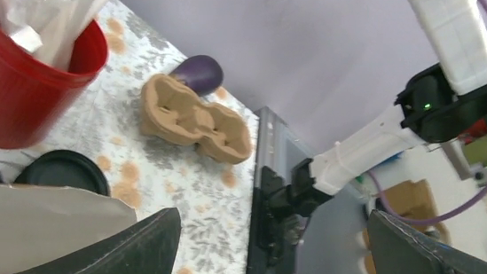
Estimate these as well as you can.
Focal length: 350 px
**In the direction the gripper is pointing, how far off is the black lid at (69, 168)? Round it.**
Close to 18 cm.

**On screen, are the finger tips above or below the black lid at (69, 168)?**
In the picture, the finger tips are below the black lid at (69, 168).

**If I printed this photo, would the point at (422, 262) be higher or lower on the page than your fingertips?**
In the photo, the point at (422, 262) appears lower than the fingertips.

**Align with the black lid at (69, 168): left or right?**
Left, judging by the image.

